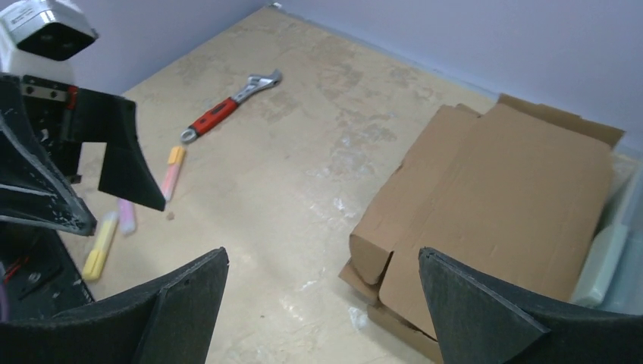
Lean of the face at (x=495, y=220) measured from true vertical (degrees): 87°
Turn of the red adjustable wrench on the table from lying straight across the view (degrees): 43°
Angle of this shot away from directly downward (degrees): 36°
